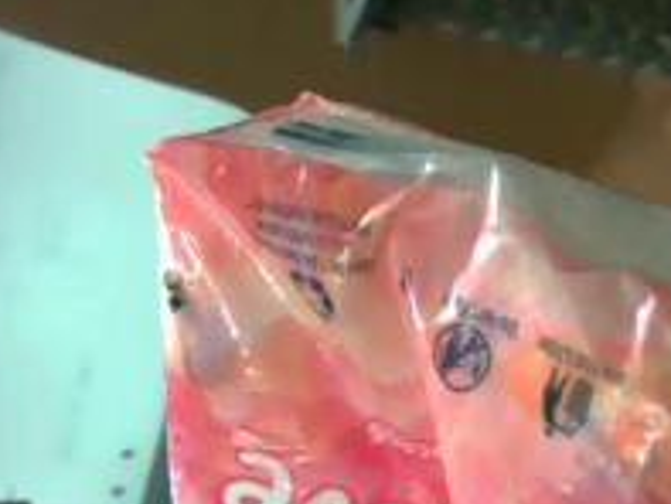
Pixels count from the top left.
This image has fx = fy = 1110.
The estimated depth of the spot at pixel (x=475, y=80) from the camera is 91.9 cm.
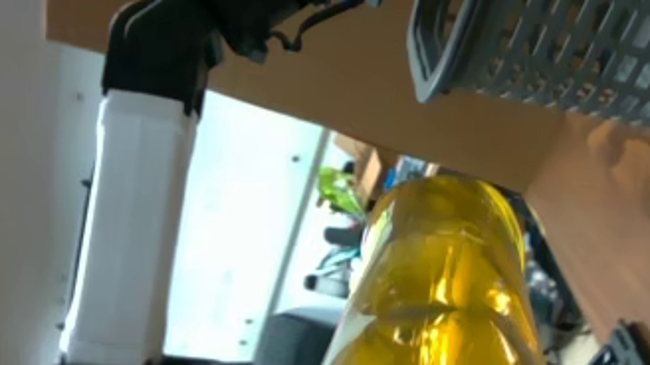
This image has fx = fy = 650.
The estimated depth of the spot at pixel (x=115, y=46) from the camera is 44.3 cm.
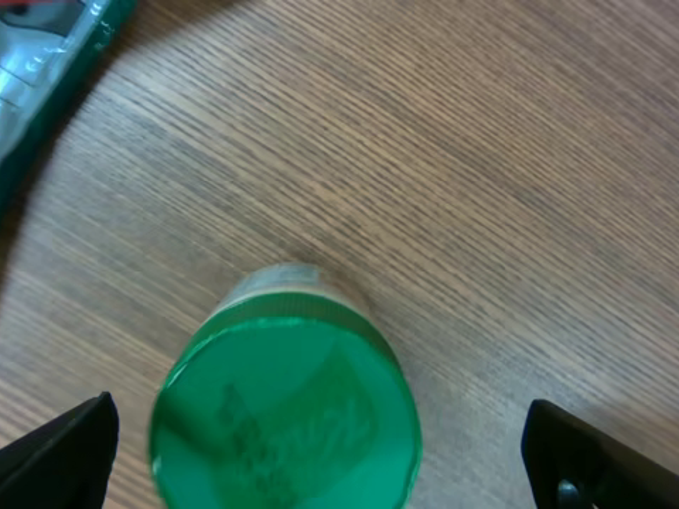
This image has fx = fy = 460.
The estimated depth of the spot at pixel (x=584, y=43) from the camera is 18.2 cm.
